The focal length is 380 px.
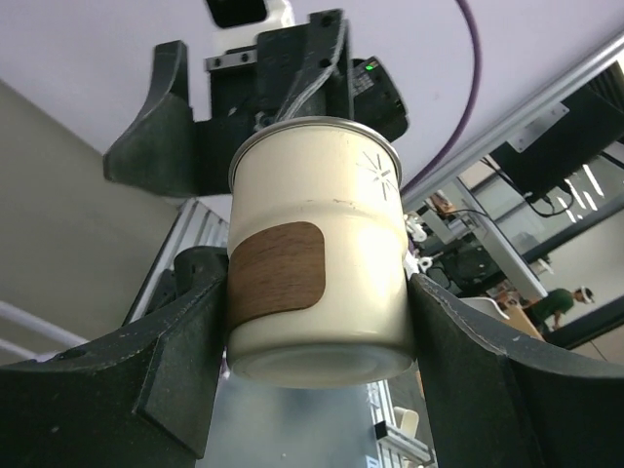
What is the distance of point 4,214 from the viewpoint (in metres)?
0.433

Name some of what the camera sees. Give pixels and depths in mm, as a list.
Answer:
- cup [317, 272]: 112 mm

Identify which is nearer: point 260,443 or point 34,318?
point 34,318

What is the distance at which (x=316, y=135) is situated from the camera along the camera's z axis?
135 millimetres

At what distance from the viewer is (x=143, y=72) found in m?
0.616

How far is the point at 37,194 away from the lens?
19.04 inches

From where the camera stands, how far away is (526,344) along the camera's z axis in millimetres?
79

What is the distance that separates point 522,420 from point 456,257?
175.06 inches

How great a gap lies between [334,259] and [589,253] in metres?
5.420

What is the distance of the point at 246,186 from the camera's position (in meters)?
0.139

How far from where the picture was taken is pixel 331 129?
0.450 ft

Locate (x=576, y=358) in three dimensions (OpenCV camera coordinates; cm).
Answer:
(4.8, 2.3, 6.9)

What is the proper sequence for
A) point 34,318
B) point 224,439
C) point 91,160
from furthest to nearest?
point 91,160 > point 224,439 > point 34,318

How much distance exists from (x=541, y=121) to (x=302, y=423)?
28.94 inches

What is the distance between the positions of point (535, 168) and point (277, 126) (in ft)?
2.583

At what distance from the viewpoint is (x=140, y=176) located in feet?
0.645

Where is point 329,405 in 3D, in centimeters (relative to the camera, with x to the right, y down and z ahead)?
(2.1, 30.3, 67.4)

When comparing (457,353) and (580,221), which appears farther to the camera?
(580,221)
